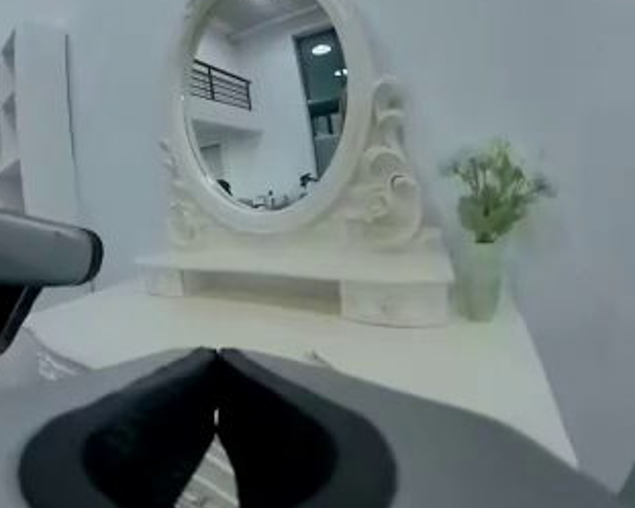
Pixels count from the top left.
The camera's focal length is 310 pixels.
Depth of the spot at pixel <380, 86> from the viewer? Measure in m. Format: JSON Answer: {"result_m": 0.537}
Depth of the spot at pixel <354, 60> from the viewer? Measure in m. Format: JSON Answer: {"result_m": 0.545}
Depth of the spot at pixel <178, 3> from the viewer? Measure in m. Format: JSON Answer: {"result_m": 0.666}
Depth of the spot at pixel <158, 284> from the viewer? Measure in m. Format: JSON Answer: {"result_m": 0.710}
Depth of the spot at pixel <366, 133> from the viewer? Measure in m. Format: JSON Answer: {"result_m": 0.575}
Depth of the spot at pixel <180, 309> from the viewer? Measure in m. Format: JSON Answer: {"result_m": 0.647}
